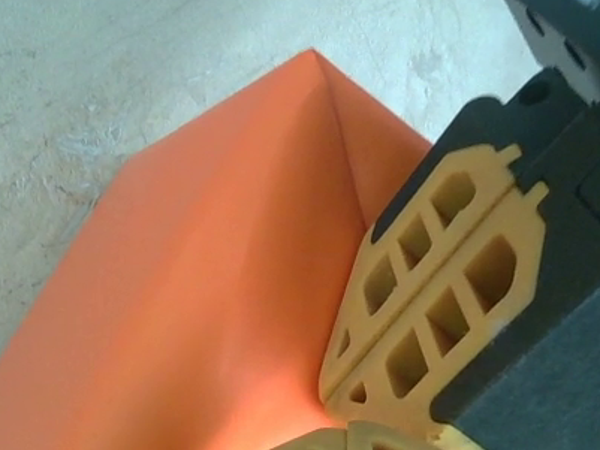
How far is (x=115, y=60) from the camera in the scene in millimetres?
266

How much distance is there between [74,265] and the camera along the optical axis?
0.212 meters

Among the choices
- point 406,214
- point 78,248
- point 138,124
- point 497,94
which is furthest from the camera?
point 497,94

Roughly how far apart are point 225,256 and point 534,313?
0.061 m

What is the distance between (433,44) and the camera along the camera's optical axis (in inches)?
13.86

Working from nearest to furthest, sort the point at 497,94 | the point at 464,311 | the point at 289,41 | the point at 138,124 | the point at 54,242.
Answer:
the point at 464,311 → the point at 54,242 → the point at 138,124 → the point at 289,41 → the point at 497,94

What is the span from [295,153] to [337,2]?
0.749ft

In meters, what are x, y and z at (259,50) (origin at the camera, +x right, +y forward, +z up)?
(-0.020, 0.299, 0.089)

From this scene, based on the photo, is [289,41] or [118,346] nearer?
[118,346]

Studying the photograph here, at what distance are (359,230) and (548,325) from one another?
5.8 cm

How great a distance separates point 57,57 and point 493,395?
0.237 meters

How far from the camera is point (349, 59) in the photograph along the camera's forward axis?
323 millimetres

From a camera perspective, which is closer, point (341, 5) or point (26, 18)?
point (26, 18)

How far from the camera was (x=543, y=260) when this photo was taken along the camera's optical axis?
0.269 feet

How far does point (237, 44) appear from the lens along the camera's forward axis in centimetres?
29.4

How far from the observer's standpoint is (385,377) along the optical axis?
4.12 inches

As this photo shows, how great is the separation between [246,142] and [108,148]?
0.151 meters

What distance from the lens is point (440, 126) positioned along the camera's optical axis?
0.347m

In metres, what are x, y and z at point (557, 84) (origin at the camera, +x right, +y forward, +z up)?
(0.045, 0.100, 0.025)

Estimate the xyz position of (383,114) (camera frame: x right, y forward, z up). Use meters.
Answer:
(0.020, 0.137, 0.026)

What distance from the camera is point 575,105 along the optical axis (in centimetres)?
9.5

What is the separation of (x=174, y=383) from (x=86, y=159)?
0.168 m

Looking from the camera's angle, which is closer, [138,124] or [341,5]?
[138,124]
